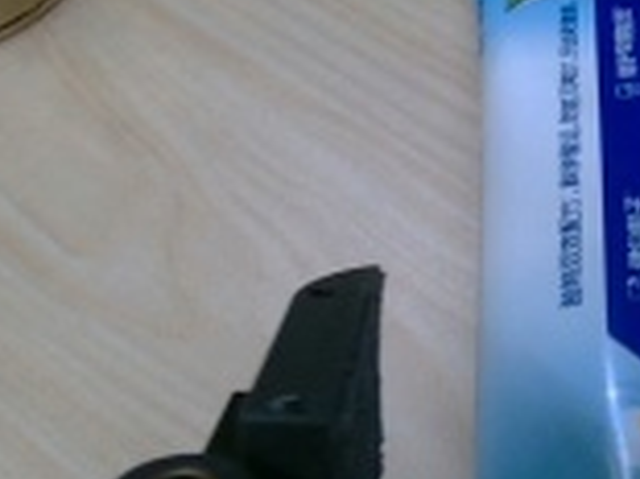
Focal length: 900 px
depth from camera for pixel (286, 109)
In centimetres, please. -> 20.6 cm.
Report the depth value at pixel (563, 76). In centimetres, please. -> 16.9 cm.
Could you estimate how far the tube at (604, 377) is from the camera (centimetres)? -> 13.7 cm.
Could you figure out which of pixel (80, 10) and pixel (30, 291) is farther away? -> Pixel (80, 10).
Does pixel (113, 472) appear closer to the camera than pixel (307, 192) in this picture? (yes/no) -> Yes.
